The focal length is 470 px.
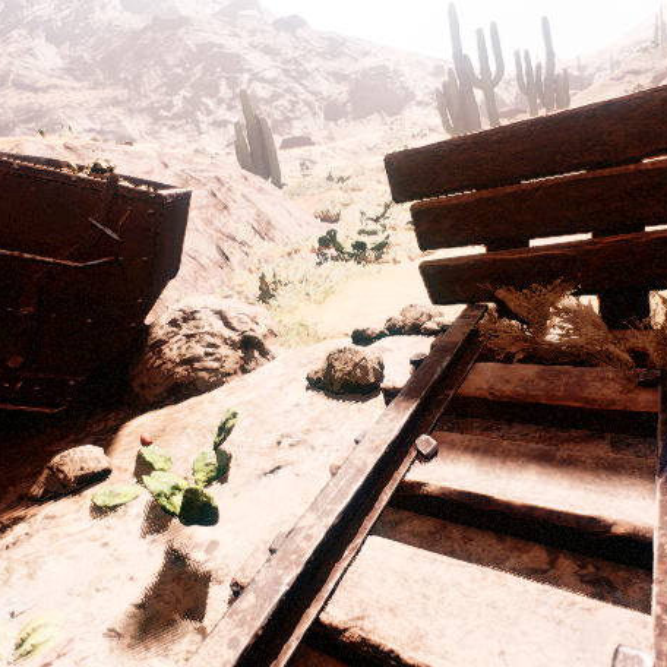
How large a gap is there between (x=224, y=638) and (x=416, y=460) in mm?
640

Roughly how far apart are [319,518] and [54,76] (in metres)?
72.9

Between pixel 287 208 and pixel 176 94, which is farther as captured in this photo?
pixel 176 94

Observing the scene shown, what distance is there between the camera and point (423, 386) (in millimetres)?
1489

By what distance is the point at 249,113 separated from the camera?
17.6 meters

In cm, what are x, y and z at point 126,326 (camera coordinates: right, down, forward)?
(-104, -4, 240)

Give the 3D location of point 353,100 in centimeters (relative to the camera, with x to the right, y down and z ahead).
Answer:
(210, -2412, 4666)

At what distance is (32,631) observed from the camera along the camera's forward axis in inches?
47.7

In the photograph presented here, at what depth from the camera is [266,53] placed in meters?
51.6

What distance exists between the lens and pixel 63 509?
1.63m

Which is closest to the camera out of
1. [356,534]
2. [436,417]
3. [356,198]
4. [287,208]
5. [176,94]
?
[356,534]

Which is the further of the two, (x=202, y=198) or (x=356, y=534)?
(x=202, y=198)

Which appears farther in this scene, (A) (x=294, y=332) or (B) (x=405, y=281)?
(B) (x=405, y=281)

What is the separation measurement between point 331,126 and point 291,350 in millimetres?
47093

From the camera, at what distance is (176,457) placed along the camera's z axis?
73.2 inches

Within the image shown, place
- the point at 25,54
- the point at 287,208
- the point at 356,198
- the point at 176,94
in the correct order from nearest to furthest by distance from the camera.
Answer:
the point at 287,208
the point at 356,198
the point at 176,94
the point at 25,54

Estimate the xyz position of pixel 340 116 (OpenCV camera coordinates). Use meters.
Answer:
(0.74, -22.11, 46.06)

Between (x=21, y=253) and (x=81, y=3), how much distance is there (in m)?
85.0

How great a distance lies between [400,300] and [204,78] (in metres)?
55.0

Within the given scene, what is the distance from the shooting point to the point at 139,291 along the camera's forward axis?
2.36m

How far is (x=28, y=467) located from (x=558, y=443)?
215 centimetres

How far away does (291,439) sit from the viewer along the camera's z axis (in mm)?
1843

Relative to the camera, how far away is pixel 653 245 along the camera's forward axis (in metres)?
1.43
